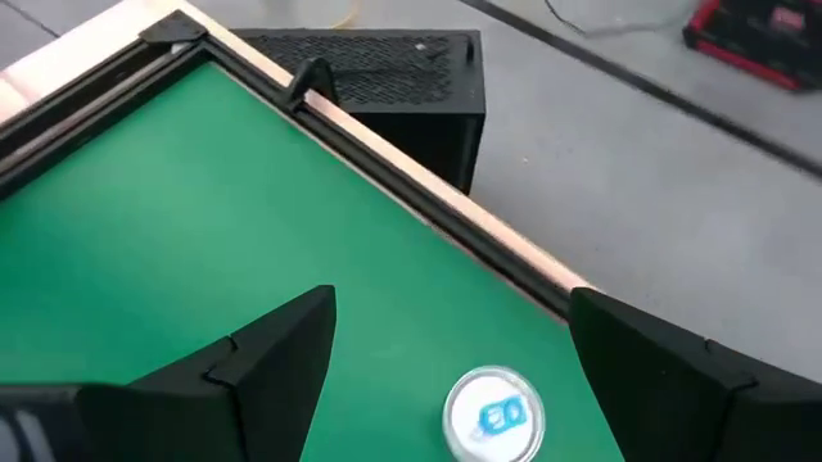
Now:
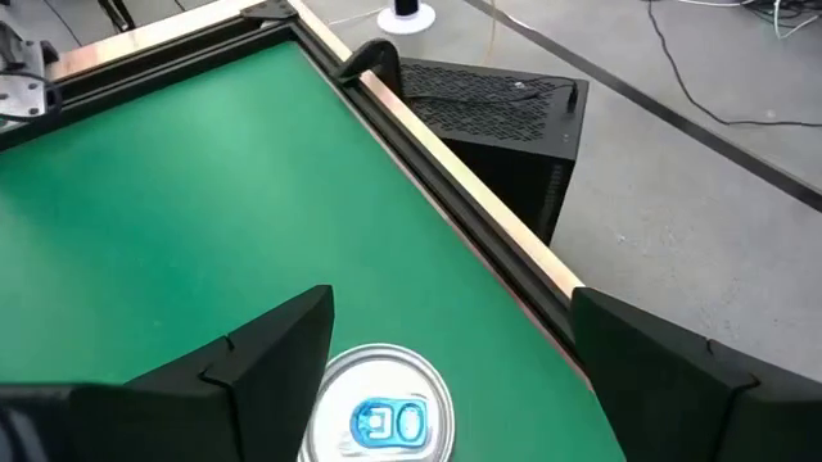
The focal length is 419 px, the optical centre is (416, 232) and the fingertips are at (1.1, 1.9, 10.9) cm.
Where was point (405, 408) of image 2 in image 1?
[507, 405]
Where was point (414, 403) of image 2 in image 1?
[512, 401]
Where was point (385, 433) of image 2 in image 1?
[502, 423]
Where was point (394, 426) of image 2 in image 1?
[506, 418]
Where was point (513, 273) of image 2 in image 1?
[495, 260]
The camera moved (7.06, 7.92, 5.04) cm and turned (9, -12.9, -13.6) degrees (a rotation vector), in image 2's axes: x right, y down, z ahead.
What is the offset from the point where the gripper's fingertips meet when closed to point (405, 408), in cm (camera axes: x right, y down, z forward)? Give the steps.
In image 1: (507, 405)
Lens distortion: small
Corrected for the turn = (507, 405) rotated by (-9, 12.9, 13.6) degrees = (565, 536)
Disparity in x = 565 - 405 = 160 px
Pixels from centre = 565 - 416 = 149 px
Depth = (focal length * move right - pixels from centre * move ahead) / disparity = (419 * 7.06 - 149 * 5.04) / 160 = (2958.14 - 750.96) / 160 = 2207.18 / 160 = 13.8 cm
Right of the camera = (x - centre x) * depth / focal length = (405 - 416) * 13.8 / 419 = -0.4 cm
Down from the camera = (y - centre y) * depth / focal length = (408 - 232) * 13.8 / 419 = 5.8 cm
From the fingertips = (right, down, depth) - fingertips = (-0.4, 5.8, 13.8) - (1.1, 1.9, 10.9) = (-1.5, 3.9, 2.9) cm
Between the fingers? no
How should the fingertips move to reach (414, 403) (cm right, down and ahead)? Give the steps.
In image 1: (512, 401)
Lens distortion: small
Corrected for the turn = (512, 401) rotated by (-9, 12.9, 13.6) degrees = (572, 533)
Disparity in x = 572 - 414 = 158 px
Pixels from centre = 572 - 416 = 156 px
Depth = (focal length * move right - pixels from centre * move ahead) / disparity = (419 * 7.06 - 156 * 5.04) / 158 = (2958.14 - 786.24) / 158 = 2171.9 / 158 = 13.7 cm
Right of the camera = (x - centre x) * depth / focal length = (414 - 416) * 13.7 / 419 = -0.1 cm
Down from the camera = (y - centre y) * depth / focal length = (403 - 232) * 13.7 / 419 = 5.6 cm
From the fingertips = (right, down, depth) - fingertips = (-0.1, 5.6, 13.7) - (1.1, 1.9, 10.9) = (-1.2, 3.7, 2.8) cm
Between the fingers? no
